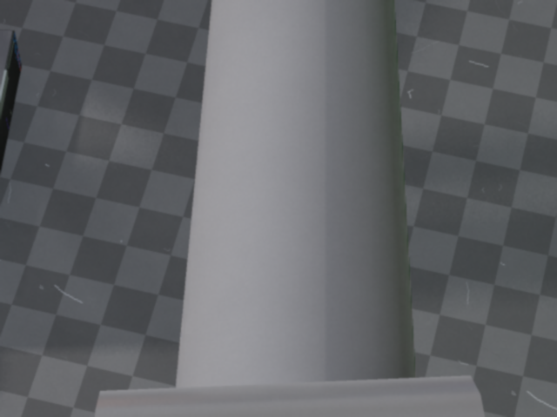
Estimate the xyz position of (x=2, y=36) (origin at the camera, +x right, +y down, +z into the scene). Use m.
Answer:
(-0.119, -0.074, 0.855)

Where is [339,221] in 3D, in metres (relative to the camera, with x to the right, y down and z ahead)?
(0.014, 0.003, 0.438)

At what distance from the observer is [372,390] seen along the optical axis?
1.252 ft

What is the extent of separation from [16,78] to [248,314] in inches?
18.90

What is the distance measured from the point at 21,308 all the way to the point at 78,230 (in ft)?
0.142

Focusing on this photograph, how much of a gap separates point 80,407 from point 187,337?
38.4 centimetres

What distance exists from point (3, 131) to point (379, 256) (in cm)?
44.2

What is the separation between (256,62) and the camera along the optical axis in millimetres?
494

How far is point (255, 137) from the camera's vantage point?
0.466 meters

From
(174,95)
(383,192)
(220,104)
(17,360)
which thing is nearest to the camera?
(383,192)

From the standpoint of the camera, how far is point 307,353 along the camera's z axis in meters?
0.398

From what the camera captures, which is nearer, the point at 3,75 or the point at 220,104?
the point at 220,104

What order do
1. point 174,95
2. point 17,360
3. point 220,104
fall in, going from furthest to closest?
point 174,95, point 17,360, point 220,104

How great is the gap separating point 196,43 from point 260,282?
18.91 inches

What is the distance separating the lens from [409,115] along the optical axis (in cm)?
87.0

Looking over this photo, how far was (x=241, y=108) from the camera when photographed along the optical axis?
18.89 inches

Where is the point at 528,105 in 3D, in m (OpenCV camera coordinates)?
(0.110, -0.045, 0.873)

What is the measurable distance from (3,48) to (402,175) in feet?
1.306

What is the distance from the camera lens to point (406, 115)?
0.870 metres

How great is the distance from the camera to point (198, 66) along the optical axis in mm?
883

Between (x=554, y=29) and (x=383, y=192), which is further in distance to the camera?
(x=554, y=29)

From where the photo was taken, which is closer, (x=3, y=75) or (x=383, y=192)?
(x=383, y=192)

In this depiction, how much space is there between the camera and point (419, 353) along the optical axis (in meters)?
0.812
